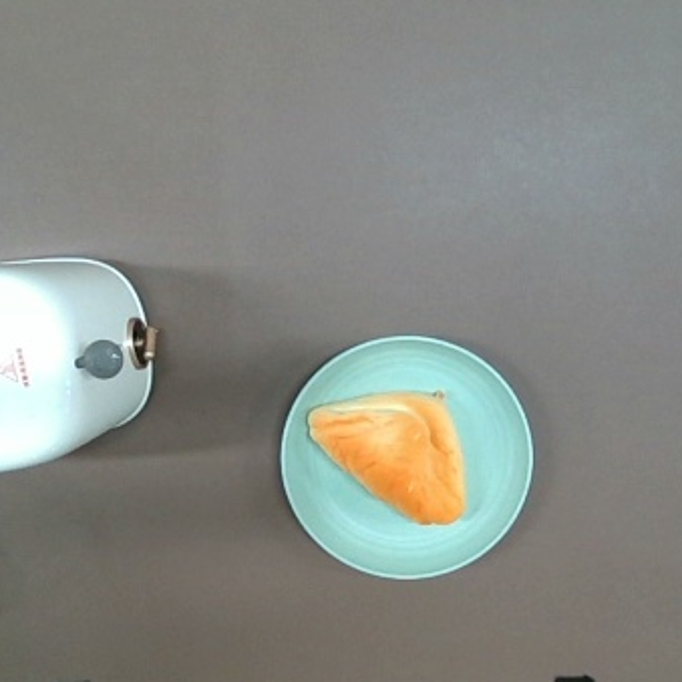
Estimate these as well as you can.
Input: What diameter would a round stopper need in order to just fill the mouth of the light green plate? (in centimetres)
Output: 18.8 centimetres
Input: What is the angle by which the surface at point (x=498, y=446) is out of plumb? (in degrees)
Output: 80°
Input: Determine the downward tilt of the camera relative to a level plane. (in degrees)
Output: 83°
